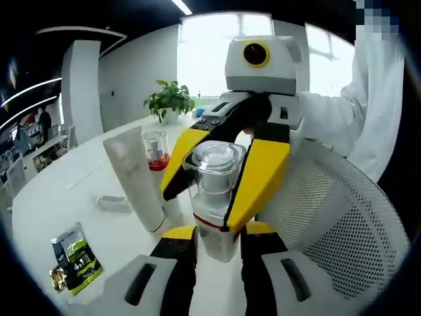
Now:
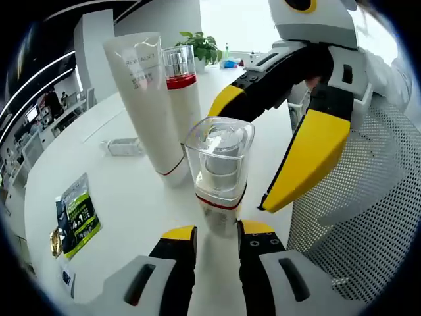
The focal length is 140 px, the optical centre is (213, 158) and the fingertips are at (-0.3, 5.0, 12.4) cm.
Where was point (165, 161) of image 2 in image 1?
[151, 220]
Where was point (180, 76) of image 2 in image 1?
[158, 161]
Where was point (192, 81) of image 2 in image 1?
[167, 163]
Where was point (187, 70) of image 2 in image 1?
[163, 154]
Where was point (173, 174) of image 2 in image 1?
[159, 231]
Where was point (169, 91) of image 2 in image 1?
[150, 170]
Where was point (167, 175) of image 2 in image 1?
[154, 232]
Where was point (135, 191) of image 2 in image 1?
[129, 243]
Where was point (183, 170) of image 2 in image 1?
[165, 229]
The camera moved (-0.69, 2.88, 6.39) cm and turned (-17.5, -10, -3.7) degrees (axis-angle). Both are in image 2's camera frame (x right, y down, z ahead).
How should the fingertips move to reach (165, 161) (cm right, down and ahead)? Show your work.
Match in image 1: (151, 220)
Lens distortion: too large to triangulate
Depth by eye ≈ 15.1 cm
Right of the camera ≈ -5.4 cm
Down from the camera ≈ 0.4 cm
Offset = (right, down, depth) - fingertips = (-5.4, 0.4, 15.1) - (-0.3, 5.0, 12.4) = (-5.1, -4.6, 2.7) cm
Between the fingers? no
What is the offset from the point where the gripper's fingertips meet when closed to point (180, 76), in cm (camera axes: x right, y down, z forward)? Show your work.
Match in image 1: (158, 161)
Lens distortion: too large to triangulate
Depth by eye ≈ 13.0 cm
Right of the camera ≈ -3.6 cm
Down from the camera ≈ -8.8 cm
Offset = (right, down, depth) - fingertips = (-3.6, -8.8, 13.0) - (-0.3, 5.0, 12.4) = (-3.3, -13.8, 0.6) cm
Between the fingers? no
